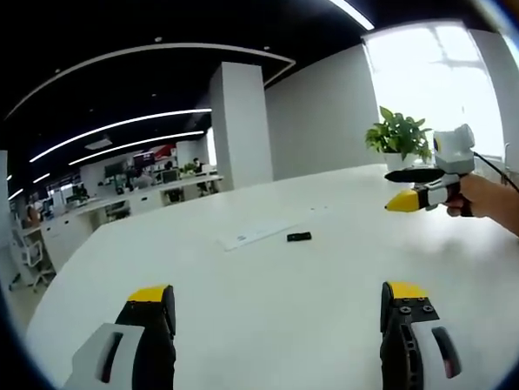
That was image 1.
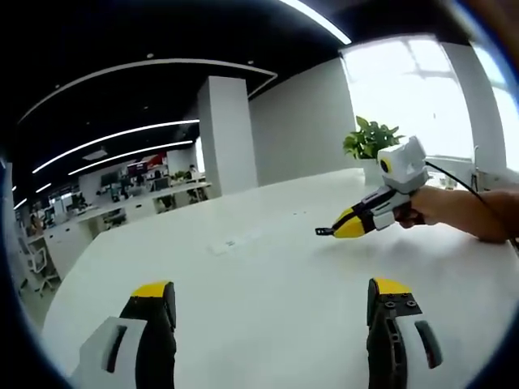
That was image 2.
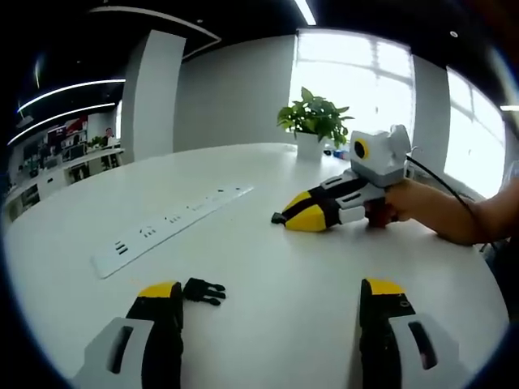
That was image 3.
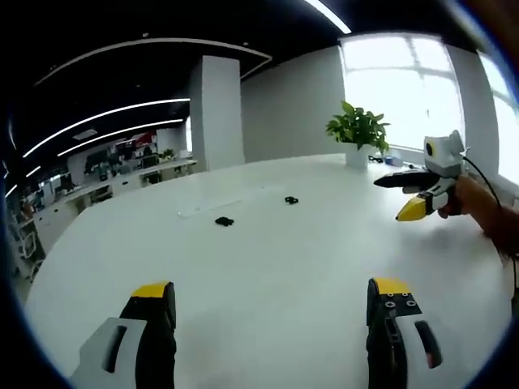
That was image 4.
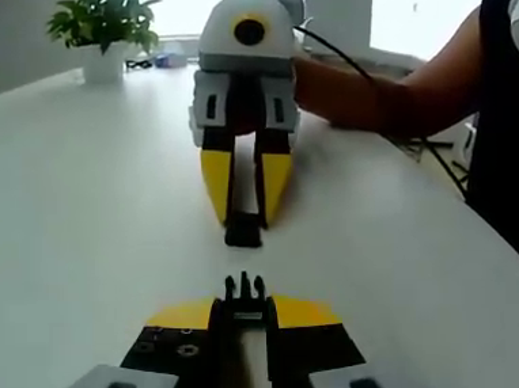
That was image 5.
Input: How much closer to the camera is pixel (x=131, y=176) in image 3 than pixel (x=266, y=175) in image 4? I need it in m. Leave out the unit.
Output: 0.27
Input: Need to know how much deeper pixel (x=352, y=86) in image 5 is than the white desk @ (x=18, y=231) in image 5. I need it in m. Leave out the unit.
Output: 0.18
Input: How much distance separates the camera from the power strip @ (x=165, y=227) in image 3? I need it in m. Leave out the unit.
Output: 0.20
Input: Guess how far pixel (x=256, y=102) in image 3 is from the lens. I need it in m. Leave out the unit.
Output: 2.13
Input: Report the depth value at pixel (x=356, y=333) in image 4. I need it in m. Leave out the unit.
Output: 0.09
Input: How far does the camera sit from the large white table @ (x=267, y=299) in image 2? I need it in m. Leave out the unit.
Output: 0.18
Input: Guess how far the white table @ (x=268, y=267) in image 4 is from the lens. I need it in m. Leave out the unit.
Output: 0.18
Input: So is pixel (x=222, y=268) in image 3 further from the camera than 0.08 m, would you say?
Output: yes
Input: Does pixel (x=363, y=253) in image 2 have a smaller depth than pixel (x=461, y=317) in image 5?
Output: no
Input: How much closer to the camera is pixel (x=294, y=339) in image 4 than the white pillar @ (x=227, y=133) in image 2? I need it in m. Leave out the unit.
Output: 2.37
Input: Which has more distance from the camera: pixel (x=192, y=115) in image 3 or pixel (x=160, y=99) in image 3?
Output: pixel (x=192, y=115) in image 3
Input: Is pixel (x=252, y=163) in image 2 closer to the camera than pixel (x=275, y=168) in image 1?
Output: yes
